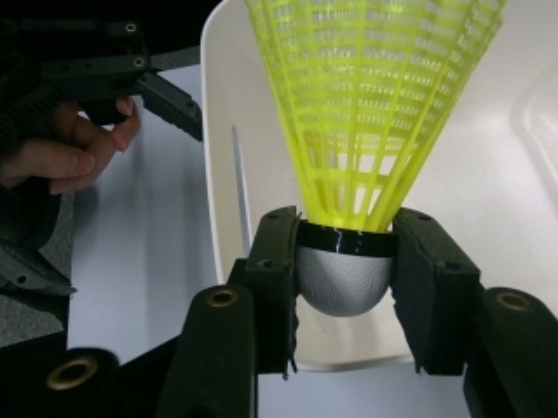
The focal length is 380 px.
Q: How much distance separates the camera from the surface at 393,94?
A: approx. 7.0cm
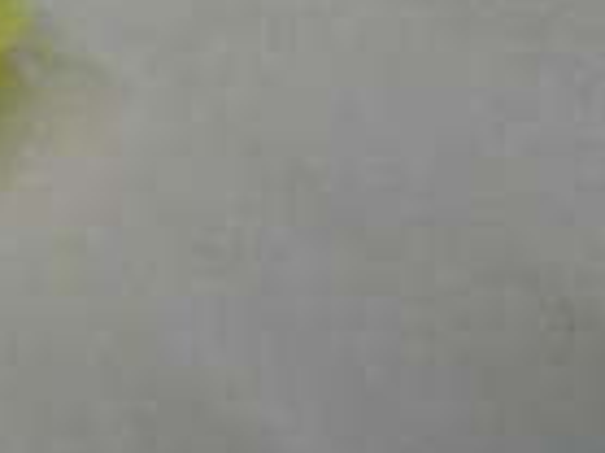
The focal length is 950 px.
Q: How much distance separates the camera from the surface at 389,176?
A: approx. 24.4cm
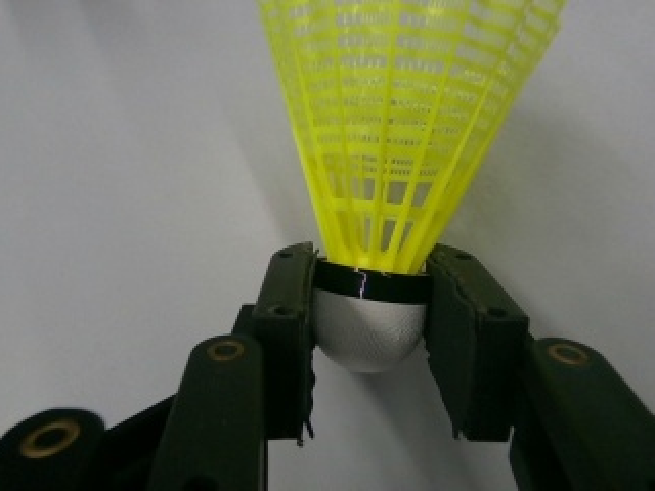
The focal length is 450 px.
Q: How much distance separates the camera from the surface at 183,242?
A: approx. 14.2cm
